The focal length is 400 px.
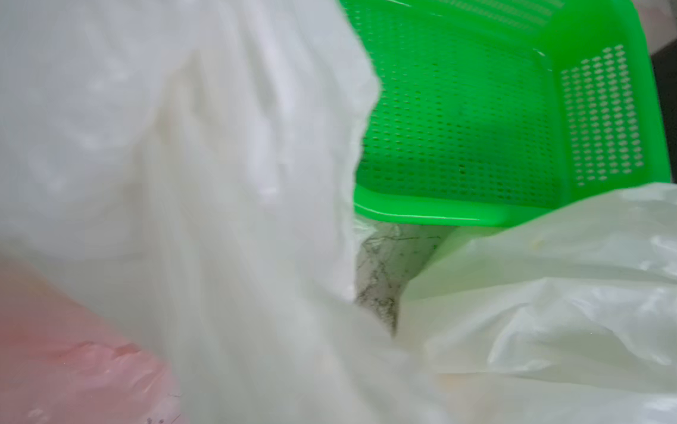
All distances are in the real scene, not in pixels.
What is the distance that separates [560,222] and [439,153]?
0.620 ft

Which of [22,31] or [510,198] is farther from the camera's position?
[510,198]

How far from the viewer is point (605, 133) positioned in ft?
1.35

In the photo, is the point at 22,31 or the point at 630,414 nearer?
the point at 22,31

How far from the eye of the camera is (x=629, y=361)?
174 mm

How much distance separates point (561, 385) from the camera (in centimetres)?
17.5

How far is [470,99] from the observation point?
418mm

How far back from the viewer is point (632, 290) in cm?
17.6

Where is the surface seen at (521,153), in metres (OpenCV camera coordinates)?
(0.204, -0.060, 0.427)

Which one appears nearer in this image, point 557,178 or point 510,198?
point 510,198

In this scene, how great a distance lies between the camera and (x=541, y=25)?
1.447ft

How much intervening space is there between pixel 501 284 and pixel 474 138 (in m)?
0.24

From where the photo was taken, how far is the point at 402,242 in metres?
0.36

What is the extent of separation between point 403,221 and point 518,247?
7.4 centimetres

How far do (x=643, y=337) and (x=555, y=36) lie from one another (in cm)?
38.3

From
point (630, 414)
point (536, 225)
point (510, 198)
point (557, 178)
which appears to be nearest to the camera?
point (630, 414)

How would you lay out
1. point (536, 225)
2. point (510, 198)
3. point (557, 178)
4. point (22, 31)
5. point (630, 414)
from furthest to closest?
point (557, 178)
point (510, 198)
point (536, 225)
point (630, 414)
point (22, 31)

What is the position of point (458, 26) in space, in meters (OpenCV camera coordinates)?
(0.134, -0.189, 0.433)

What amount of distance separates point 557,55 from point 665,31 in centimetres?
32.1

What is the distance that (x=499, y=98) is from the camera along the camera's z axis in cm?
43.3

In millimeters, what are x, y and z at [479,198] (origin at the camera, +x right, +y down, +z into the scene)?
(145, -12, 394)

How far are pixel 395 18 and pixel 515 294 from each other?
30.5 cm

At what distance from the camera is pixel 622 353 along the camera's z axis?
17.6cm
